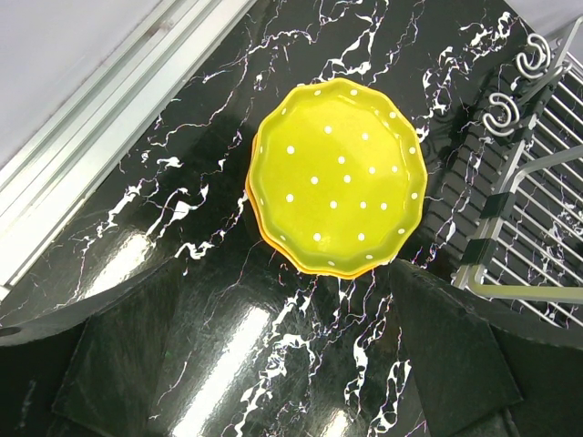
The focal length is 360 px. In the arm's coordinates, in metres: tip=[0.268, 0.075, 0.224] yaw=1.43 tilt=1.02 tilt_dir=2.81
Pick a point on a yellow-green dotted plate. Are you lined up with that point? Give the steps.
Yellow-green dotted plate: at (337, 177)
Spot straight below the gripper: (225, 266)
Error right in the image: about 0.108 m
Error up in the image: about 0.092 m
Image right, in the arm's axes = (cos(yaw), sin(yaw)) = (cos(1.43), sin(1.43)) = (0.140, 0.990)
Image up, in the arm's axes = (-sin(yaw), cos(yaw)) = (-0.990, 0.140)
Move = error right * image right + error up * image up = 0.108 * (0.140, 0.990) + 0.092 * (-0.990, 0.140) = (-0.076, 0.120) m
Goal = tip + move = (0.268, 0.075) + (-0.076, 0.120) = (0.192, 0.195) m
Distance to move = sqrt((-0.076)^2 + 0.120^2) = 0.142 m
Lined up (within 0.02 m)? 0.142 >= 0.02, so no
